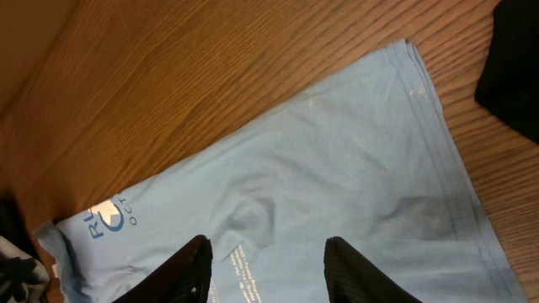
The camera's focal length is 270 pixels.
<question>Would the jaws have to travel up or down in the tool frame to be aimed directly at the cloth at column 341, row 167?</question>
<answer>Down</answer>
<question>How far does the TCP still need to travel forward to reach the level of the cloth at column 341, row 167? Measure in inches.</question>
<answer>Approximately 6.6 inches</answer>
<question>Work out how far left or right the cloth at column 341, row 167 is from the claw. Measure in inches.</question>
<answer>Right 2.8 inches</answer>
